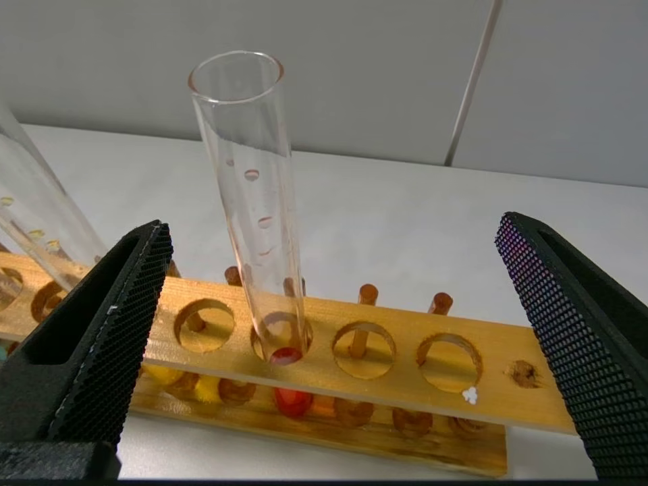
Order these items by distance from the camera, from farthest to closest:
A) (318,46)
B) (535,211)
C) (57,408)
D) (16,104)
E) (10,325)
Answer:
(16,104) > (535,211) > (318,46) > (10,325) > (57,408)

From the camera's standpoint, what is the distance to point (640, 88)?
0.276 meters

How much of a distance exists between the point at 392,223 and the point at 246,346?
0.576ft

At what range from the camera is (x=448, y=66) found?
0.929 feet

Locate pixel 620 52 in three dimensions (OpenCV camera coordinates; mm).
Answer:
(170, -109, 262)

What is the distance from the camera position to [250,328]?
161mm

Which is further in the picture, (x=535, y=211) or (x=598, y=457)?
(x=535, y=211)

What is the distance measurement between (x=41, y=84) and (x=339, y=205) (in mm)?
264

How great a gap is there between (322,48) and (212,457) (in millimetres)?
250

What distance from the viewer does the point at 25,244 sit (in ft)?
0.365

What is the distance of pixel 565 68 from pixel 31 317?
1.021ft

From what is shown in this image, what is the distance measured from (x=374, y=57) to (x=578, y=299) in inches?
9.28

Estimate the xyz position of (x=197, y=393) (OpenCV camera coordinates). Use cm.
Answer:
(-6.4, 7.6, 21.7)

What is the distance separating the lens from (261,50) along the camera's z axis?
29.5cm

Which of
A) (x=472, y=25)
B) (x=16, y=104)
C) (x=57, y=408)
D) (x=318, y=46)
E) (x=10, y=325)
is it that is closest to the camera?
(x=57, y=408)

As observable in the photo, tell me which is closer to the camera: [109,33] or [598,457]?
[598,457]

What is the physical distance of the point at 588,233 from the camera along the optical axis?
0.304 meters

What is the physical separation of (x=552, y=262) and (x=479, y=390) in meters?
0.065

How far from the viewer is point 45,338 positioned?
81 mm

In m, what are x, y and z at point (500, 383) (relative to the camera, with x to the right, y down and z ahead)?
(0.059, 0.047, 0.150)

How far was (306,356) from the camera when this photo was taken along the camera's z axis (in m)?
0.155

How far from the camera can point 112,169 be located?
1.116ft

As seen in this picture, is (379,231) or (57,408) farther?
(379,231)
